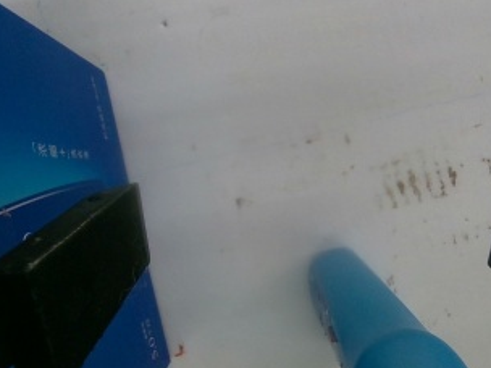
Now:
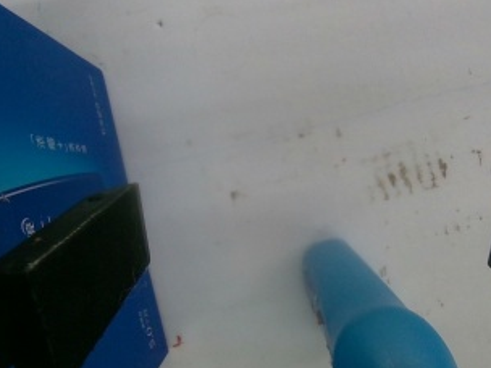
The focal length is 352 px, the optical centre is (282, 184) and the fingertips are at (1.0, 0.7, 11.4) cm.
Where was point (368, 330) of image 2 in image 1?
[390, 355]
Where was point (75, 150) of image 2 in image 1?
[77, 157]
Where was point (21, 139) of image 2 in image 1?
[22, 148]
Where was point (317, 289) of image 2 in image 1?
[328, 303]
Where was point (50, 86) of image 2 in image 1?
[52, 90]
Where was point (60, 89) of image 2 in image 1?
[62, 93]
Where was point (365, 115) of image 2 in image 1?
[375, 121]
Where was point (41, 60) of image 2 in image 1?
[42, 62]
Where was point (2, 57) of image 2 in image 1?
[2, 60]
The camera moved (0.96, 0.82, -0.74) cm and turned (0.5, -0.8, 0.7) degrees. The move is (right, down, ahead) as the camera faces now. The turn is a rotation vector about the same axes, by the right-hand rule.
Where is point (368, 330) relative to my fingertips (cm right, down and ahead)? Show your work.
In image 1: (390, 355)
Lens distortion: small
With the camera's turn undone = (390, 355) rotated by (-0.5, 0.8, -0.7) degrees = (398, 358)
Parallax in x = 398 − 368 = 30 px
Pixels from centre = 398 − 282 = 116 px
Depth = (focal length × move right − pixels from centre × move ahead) / parallax = (352 × 0.96 − 116 × (-0.74)) / 30 = (337.92 − (-85.84)) / 30 = 423.76 / 30 = 14.1 cm
Right of the camera = (x − centre x) × depth / focal length = (368 − 282) × 14.1 / 352 = 3.4 cm
Down from the camera = (y − centre y) × depth / focal length = (330 − 184) × 14.1 / 352 = 5.8 cm
Offset = (right, down, depth) − fingertips = (3.4, 5.8, 14.1) − (1.0, 0.7, 11.4) = (2.4, 5.1, 2.7) cm
Would the fingertips close on that exact spot? no
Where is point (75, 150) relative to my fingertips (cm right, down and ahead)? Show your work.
In image 1: (77, 157)
Lens distortion: small
With the camera's turn undone = (77, 157) rotated by (-0.5, 0.8, -0.7) degrees = (83, 163)
Parallax in y = 163 − 150 = 13 px
Pixels from centre = 163 − 184 = -21 px
Depth = (focal length × move down − pixels from centre × move ahead) / parallax = (352 × 0.82 − (-21) × (-0.74)) / 13 = (288.64 − 15.54) / 13 = 273.1 / 13 = 21.0 cm
Right of the camera ≈ -12.5 cm
Down from the camera ≈ -2.0 cm
Offset = (right, down, depth) − fingertips = (-12.5, -2.0, 21.0) − (1.0, 0.7, 11.4) = (-13.5, -2.7, 9.6) cm
Would the fingertips close on that exact spot? no
